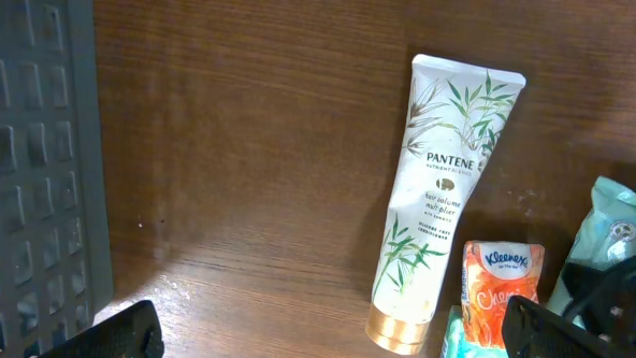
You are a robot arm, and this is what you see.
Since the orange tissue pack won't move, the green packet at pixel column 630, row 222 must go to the left in the image to meet it.
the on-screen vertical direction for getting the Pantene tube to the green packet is down
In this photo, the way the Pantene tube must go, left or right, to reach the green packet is right.
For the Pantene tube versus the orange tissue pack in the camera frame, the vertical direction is up.
